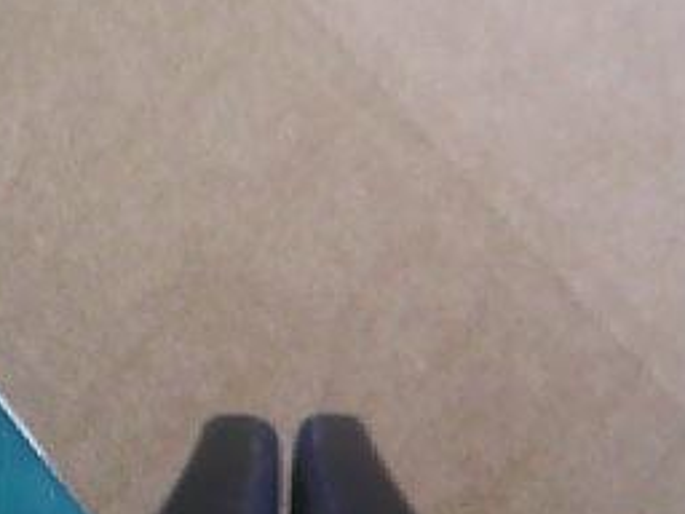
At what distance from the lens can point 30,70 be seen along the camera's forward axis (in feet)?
0.83

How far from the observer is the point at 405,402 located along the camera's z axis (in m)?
0.24

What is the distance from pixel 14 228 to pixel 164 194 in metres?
0.03

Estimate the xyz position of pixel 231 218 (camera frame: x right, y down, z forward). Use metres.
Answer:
(-0.021, -0.007, 0.245)

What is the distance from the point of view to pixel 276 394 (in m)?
0.24

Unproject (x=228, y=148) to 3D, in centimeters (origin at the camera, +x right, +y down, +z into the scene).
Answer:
(-2.1, -2.0, 24.6)

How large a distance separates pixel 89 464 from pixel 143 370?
0.02 meters

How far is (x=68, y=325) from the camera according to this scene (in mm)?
249

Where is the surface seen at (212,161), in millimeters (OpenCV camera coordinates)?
(-24, -18, 246)

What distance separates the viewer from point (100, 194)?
0.816 feet

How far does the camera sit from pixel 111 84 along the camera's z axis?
0.818 feet

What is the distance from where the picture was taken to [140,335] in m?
0.25

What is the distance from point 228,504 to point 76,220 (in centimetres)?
15.6

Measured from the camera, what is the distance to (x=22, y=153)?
0.25m

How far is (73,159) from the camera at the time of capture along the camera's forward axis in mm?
250
